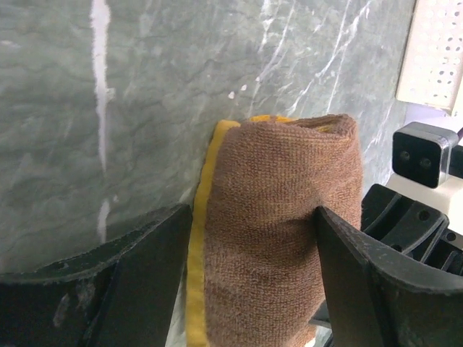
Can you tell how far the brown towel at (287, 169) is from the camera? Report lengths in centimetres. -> About 13.2 cm.
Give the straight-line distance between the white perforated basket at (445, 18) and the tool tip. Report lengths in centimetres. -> About 42.3 cm.
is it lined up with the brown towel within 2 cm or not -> No.
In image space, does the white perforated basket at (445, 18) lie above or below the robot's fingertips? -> Above.
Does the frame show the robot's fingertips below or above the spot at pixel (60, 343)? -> Above.
